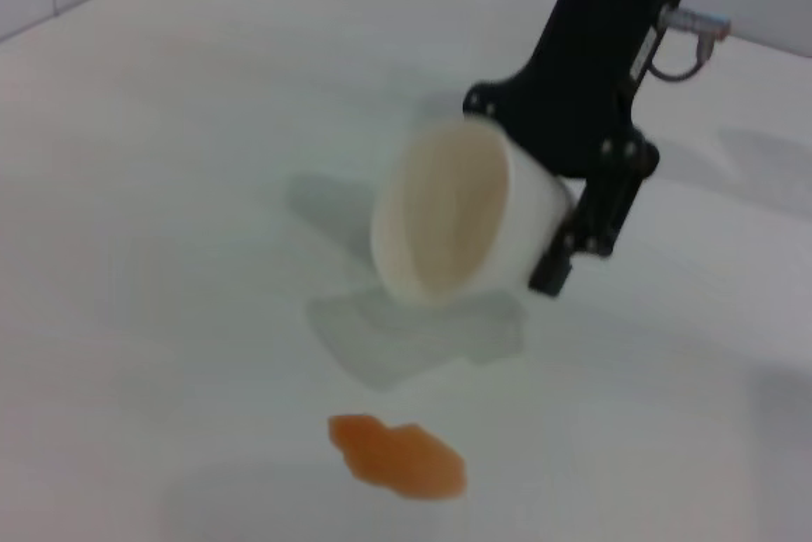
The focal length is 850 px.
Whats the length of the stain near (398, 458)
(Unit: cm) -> 5.7 cm, roughly.
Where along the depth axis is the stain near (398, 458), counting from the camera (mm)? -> Estimated at 353 mm.
